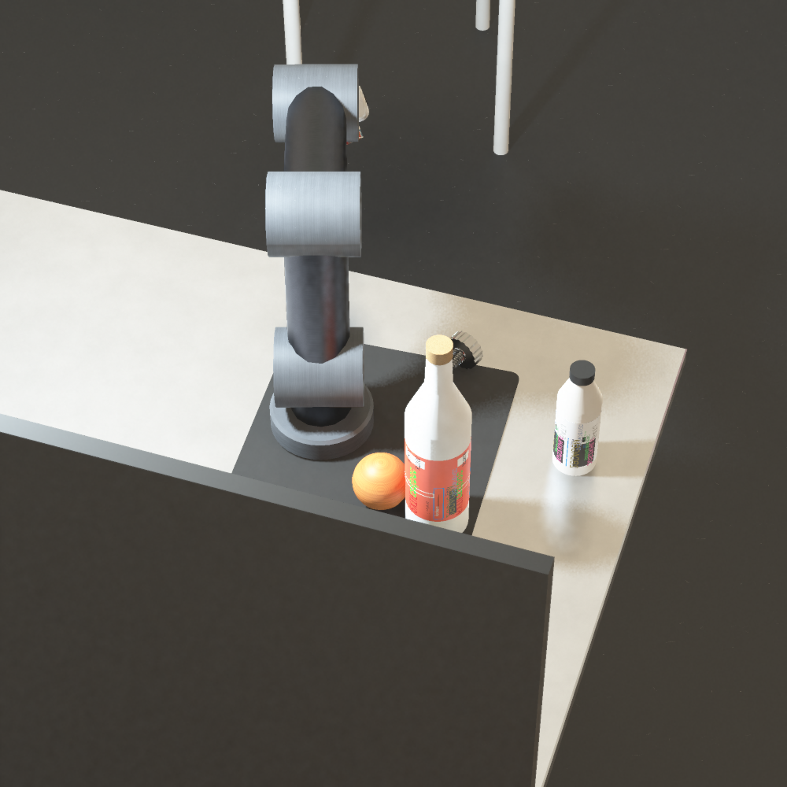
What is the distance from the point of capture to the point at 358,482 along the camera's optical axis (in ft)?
7.863

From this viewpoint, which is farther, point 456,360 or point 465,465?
point 456,360

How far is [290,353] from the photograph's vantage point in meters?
2.408

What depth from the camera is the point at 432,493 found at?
233.2 cm

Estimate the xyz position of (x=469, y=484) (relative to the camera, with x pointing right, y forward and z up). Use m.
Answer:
(0.089, 2.369, -0.107)

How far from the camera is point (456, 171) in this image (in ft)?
12.368

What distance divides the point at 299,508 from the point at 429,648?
0.646ft

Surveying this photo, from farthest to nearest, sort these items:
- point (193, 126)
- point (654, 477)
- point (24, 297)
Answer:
point (193, 126) → point (654, 477) → point (24, 297)

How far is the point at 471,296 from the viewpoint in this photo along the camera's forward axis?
3.548m

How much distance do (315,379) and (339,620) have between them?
22.94 inches

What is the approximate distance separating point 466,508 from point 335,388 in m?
0.212

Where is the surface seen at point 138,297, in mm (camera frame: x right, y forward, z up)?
(-339, 2683, 128)

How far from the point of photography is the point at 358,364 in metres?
2.403

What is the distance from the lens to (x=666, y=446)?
3310 millimetres

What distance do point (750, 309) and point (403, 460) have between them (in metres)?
1.224

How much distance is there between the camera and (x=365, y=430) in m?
2.488

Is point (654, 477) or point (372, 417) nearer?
point (372, 417)
